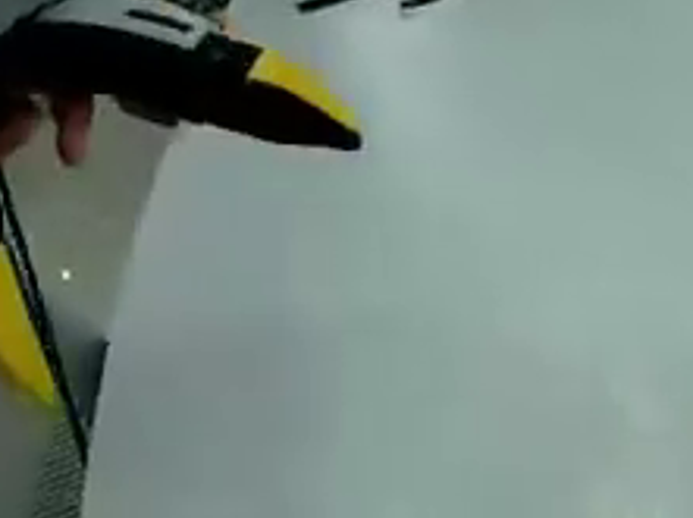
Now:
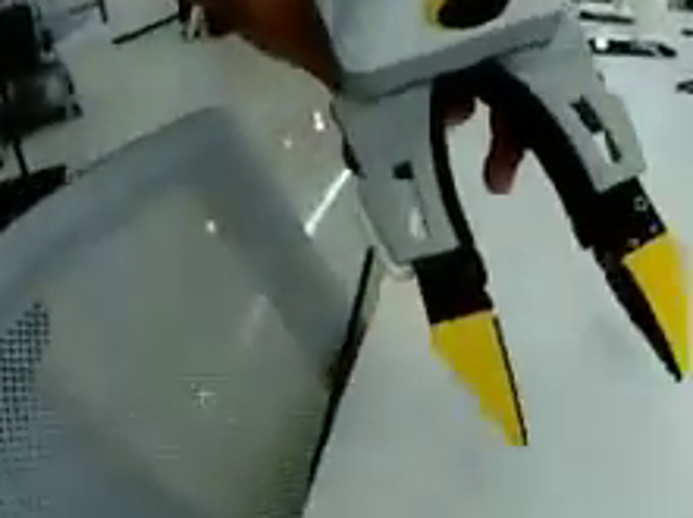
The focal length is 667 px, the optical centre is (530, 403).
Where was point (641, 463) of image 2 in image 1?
[426, 368]
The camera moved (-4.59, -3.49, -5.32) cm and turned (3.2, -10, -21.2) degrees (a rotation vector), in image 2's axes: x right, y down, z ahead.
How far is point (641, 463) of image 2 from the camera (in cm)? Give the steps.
Same point in image 1: (426, 368)
Lens distortion: small
Without the rotation = (426, 368) rotated by (-3.2, 10, 21.2) degrees = (553, 391)
Shift in x = 553 − 641 = -88 px
Pixels from centre = 553 − 530 = 23 px
Depth = (focal length × move right − pixels from centre × move ahead) / shift = (667 × (-4.59) − 23 × (-5.32)) / (-88) = (-3061.53 − (-122.36)) / (-88) = -2939.17 / (-88) = 33.4 cm
